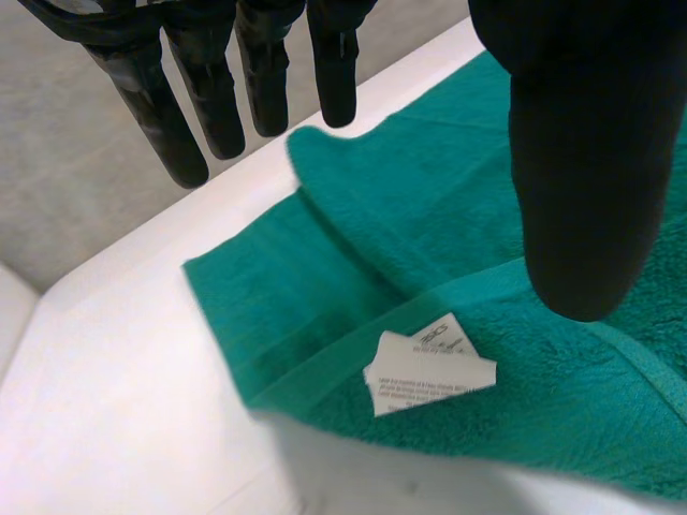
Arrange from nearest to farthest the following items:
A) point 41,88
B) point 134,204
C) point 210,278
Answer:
point 210,278 → point 41,88 → point 134,204

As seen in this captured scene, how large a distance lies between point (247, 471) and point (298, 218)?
0.817 feet

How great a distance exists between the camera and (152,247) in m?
0.558

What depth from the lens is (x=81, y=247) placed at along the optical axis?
631 mm

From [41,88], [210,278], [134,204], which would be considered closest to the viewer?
[210,278]

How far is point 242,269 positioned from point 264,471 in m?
0.204

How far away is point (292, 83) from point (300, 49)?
49 mm

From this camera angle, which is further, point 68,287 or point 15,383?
point 68,287

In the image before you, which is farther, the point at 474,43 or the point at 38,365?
the point at 474,43

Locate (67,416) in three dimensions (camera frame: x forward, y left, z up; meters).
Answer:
(0.341, 0.227, -0.127)

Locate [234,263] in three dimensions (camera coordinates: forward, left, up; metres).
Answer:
(0.406, 0.106, -0.002)

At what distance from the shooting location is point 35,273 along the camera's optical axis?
0.619 metres

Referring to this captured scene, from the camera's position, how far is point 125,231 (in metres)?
0.646

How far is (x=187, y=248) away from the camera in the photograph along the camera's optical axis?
0.501 metres

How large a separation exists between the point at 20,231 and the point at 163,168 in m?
0.214

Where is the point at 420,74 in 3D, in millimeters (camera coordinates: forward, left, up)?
(605, -109, 269)

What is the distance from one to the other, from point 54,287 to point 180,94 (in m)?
0.338

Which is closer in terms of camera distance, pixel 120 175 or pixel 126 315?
pixel 126 315

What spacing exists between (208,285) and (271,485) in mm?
217

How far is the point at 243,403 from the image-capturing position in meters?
0.268

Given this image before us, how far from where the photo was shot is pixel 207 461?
244mm

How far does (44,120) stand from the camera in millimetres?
554

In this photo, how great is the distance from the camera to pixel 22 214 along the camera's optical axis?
1.919ft
